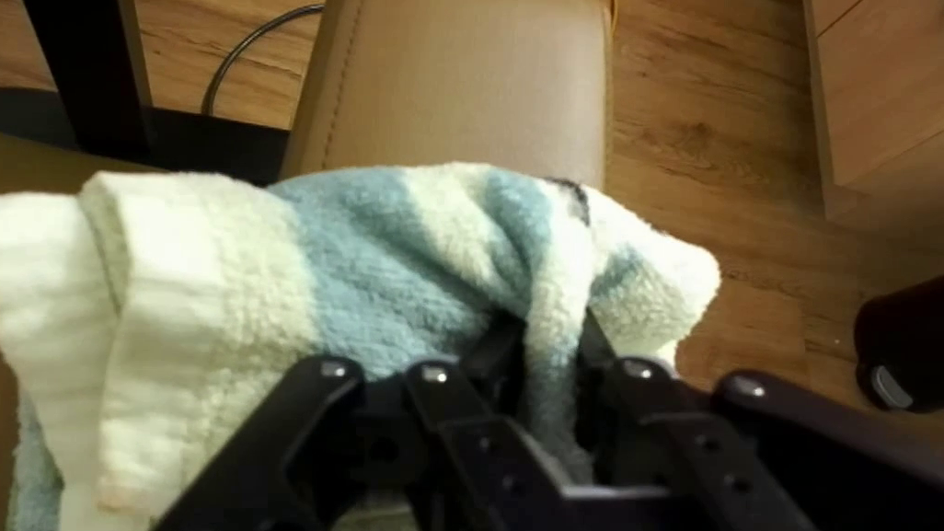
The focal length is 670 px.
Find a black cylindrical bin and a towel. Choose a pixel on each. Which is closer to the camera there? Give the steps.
Black cylindrical bin: at (927, 331), depth ≈ 102.3 cm
Towel: at (315, 269), depth ≈ 14.4 cm
Comparison: 14.4 < 102.3
Closer to the camera: towel
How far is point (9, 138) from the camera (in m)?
0.400
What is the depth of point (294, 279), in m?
0.142
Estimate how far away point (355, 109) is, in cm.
20.7
